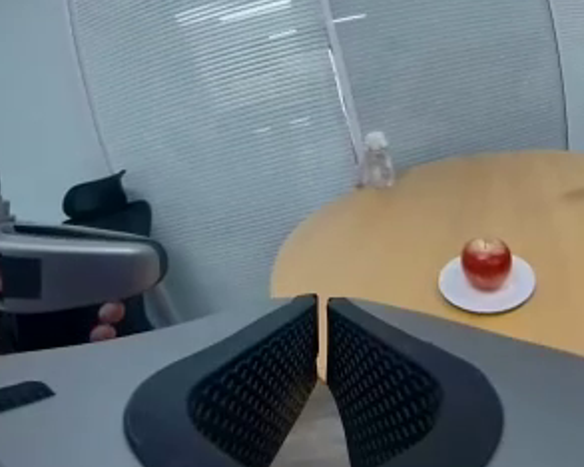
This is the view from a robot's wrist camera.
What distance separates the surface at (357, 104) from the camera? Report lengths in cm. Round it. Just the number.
106

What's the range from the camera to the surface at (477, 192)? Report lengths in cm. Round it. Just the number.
70

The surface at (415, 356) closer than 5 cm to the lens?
Nope

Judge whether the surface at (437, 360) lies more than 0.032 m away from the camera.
Yep

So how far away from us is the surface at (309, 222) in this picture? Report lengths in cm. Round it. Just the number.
89

